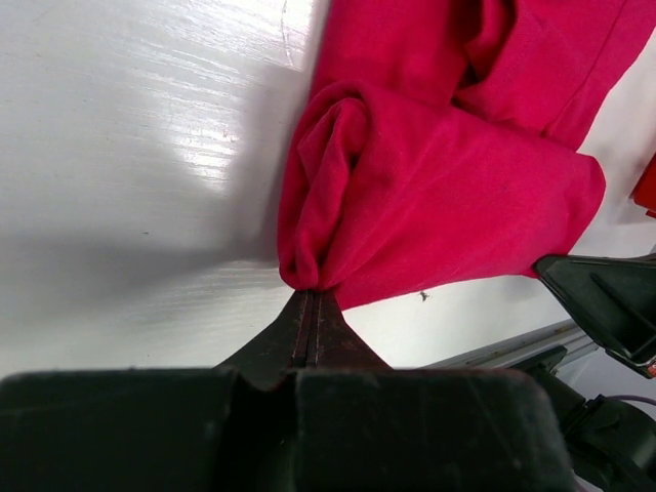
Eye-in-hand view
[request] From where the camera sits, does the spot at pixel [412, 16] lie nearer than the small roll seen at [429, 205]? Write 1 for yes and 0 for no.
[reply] 1
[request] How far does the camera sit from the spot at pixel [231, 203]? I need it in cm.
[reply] approximately 14.2cm
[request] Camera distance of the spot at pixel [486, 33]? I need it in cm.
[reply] approximately 15.7cm
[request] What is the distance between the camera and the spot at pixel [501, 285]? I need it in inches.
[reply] approximately 12.6in
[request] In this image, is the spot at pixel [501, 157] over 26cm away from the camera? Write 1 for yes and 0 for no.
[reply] 0
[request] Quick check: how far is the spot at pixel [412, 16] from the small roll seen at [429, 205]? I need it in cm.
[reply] approximately 7.1cm
